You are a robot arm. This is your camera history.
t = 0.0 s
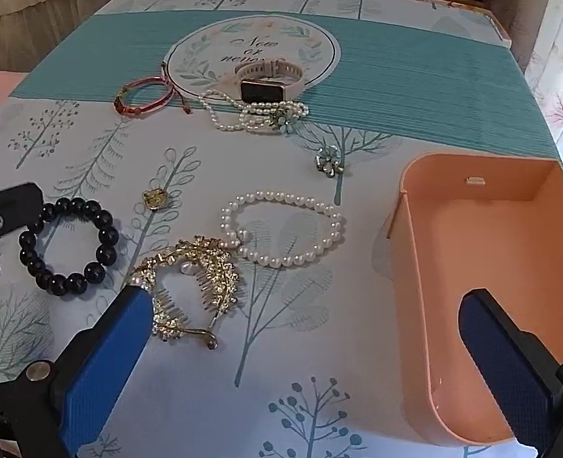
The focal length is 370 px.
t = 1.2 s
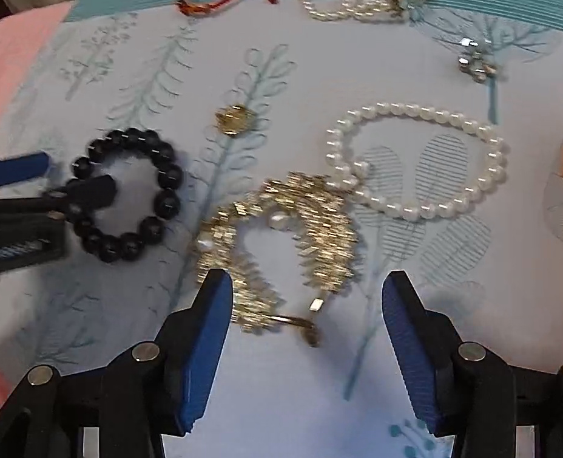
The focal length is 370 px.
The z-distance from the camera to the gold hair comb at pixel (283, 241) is 0.15 meters.
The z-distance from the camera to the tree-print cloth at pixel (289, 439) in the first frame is 0.18 meters.
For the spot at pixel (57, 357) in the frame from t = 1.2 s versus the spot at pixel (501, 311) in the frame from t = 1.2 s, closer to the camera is the spot at pixel (501, 311) in the frame from t = 1.2 s.
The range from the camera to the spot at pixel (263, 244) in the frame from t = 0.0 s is 0.25 meters.
